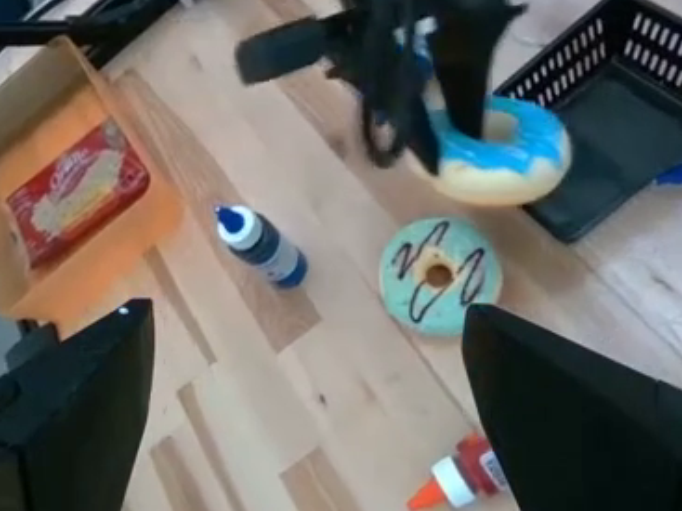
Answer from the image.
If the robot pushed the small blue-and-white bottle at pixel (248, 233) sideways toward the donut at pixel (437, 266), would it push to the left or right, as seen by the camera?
right
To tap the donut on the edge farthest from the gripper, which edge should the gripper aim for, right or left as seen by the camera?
right
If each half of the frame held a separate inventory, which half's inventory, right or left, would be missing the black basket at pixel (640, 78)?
left
